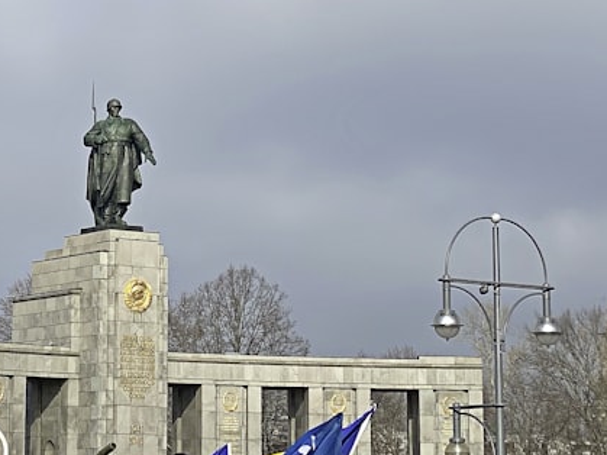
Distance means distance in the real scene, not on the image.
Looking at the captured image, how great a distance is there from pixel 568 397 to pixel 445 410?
64.3ft

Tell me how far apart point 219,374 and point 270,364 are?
2.68 meters

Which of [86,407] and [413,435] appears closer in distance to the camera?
[86,407]

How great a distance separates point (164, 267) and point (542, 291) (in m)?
19.1

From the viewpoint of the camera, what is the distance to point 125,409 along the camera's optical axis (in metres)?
51.3

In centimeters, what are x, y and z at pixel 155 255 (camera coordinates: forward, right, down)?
(5161, -428, 82)

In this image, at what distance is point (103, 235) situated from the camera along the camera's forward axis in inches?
2012

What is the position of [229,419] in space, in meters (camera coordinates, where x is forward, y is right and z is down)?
(60.11, -2.48, 6.41)

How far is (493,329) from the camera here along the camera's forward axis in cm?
3269

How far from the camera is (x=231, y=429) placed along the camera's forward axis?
60201 mm

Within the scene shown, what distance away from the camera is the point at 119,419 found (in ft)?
168

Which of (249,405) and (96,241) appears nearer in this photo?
(96,241)

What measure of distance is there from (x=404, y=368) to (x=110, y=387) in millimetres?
15278

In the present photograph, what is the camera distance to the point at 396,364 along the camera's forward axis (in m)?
63.3

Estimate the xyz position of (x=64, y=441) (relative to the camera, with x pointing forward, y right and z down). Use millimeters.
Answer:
(52587, -7025, 6267)

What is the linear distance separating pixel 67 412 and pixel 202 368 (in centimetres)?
863

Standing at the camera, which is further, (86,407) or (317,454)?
(86,407)

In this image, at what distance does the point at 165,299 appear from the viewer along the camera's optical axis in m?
52.5

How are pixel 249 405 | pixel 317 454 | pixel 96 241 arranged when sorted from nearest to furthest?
pixel 317 454, pixel 96 241, pixel 249 405

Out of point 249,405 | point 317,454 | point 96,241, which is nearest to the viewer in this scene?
point 317,454

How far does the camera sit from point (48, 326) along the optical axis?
52.6 m

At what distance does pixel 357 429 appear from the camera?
68.4 ft

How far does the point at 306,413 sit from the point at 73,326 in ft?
45.1
